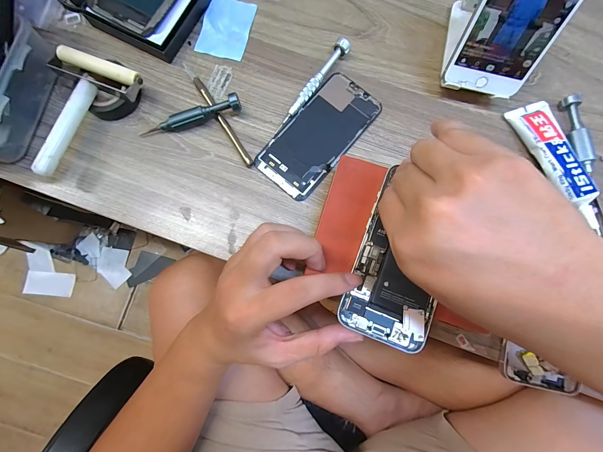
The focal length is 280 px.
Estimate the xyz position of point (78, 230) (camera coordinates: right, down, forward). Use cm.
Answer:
(-76.7, 1.4, 94.6)

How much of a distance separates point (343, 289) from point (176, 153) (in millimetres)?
216

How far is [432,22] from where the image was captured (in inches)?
12.58

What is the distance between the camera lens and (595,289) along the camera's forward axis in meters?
0.12

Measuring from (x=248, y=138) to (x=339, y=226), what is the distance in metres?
0.14

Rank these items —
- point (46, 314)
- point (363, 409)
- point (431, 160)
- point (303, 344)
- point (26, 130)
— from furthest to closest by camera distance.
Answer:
1. point (46, 314)
2. point (363, 409)
3. point (26, 130)
4. point (303, 344)
5. point (431, 160)

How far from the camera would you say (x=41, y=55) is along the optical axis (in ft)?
0.87

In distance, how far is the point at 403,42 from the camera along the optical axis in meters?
0.32

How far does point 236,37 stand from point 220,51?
0.02 meters

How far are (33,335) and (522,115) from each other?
1412mm

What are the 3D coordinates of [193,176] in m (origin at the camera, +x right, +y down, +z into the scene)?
(-0.111, -0.051, 0.282)

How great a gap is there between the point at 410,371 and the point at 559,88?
1.402 feet

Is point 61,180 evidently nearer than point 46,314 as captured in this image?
Yes

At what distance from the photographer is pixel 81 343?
3.021ft

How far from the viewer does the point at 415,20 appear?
1.052ft

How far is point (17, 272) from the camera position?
0.95 metres

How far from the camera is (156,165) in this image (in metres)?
0.28

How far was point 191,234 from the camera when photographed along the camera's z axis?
0.895 feet

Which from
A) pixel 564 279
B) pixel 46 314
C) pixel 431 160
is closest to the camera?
pixel 564 279

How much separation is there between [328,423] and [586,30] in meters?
0.67

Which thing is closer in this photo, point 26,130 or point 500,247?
point 500,247

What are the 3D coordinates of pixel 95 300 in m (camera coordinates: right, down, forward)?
(-0.725, 0.261, 0.967)

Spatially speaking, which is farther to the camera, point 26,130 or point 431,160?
point 26,130
